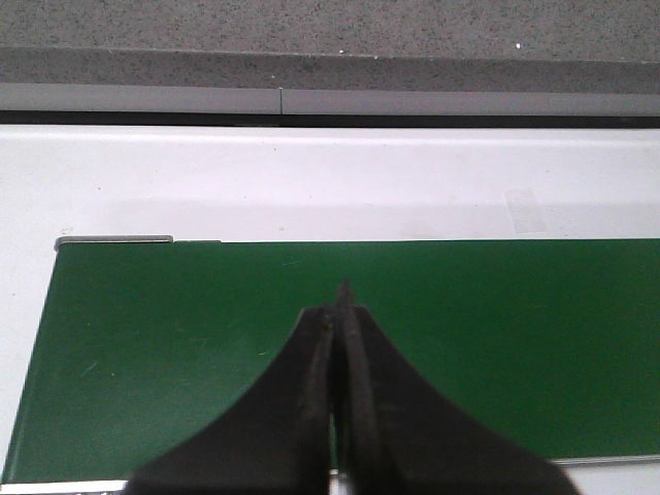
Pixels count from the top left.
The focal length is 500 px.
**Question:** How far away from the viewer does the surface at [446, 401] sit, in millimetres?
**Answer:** 68 millimetres.

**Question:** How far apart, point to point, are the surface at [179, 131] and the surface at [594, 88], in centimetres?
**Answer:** 39.1 centimetres.

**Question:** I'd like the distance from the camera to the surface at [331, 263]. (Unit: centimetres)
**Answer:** 35.5 centimetres.

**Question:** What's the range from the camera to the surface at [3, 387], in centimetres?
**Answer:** 36.4 centimetres.

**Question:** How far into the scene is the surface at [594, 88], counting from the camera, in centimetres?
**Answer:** 47.1 centimetres.

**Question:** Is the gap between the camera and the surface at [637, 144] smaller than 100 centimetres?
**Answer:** Yes.

